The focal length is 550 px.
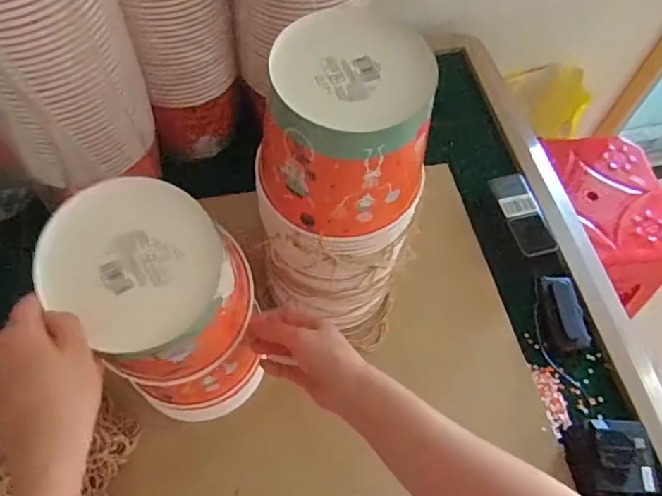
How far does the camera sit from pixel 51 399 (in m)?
0.32

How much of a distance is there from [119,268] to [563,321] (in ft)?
1.88

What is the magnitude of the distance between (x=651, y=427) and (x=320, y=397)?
0.44m

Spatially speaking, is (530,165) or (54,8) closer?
(54,8)

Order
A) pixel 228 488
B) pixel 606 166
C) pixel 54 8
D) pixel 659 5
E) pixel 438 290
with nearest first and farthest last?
pixel 54 8, pixel 228 488, pixel 438 290, pixel 606 166, pixel 659 5

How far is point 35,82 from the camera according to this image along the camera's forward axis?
19.31 inches

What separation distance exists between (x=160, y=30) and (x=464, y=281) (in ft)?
1.74

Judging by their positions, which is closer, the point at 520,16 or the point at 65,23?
the point at 65,23

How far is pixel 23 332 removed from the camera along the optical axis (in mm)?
336

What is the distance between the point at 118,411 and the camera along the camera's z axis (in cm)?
60.7

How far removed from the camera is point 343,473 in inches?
24.04

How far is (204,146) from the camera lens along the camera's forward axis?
79.0 centimetres

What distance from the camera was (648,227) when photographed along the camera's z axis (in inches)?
41.38

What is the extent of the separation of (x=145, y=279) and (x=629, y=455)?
0.55m

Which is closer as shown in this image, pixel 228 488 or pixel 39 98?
pixel 39 98

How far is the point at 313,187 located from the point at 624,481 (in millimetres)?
477

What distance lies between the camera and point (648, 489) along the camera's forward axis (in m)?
0.59

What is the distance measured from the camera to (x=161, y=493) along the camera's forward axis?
23.40 inches

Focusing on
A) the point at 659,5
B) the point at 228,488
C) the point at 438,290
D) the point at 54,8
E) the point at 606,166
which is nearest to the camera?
the point at 54,8

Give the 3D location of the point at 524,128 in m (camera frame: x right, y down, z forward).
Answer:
(0.309, -0.191, 0.889)

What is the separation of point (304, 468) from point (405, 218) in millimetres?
308

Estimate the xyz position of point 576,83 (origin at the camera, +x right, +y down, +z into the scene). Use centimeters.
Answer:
(53.5, -35.9, 121.8)

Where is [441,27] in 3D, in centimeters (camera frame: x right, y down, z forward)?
(26.5, -53.2, 133.4)
